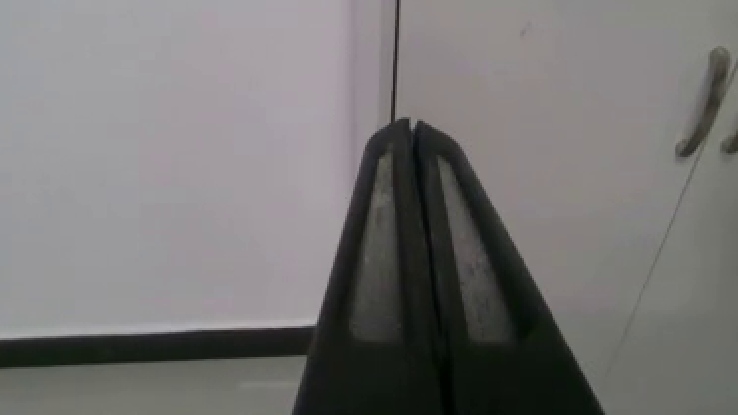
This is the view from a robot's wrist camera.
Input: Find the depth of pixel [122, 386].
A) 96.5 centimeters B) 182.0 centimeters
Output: A) 96.5 centimeters
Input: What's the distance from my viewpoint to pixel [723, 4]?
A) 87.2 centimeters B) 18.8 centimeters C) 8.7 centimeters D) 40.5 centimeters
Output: D) 40.5 centimeters
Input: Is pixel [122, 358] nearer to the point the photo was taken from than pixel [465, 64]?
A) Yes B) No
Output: B) No
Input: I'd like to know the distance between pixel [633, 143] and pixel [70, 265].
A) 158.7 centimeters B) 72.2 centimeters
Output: B) 72.2 centimeters
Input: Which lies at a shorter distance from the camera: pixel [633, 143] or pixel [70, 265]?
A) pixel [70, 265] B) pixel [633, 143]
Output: B) pixel [633, 143]
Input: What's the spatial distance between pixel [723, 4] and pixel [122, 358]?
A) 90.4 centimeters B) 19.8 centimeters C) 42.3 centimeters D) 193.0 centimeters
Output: A) 90.4 centimeters
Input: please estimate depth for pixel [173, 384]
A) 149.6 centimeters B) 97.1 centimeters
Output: B) 97.1 centimeters
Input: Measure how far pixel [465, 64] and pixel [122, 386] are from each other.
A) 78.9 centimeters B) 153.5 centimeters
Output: A) 78.9 centimeters
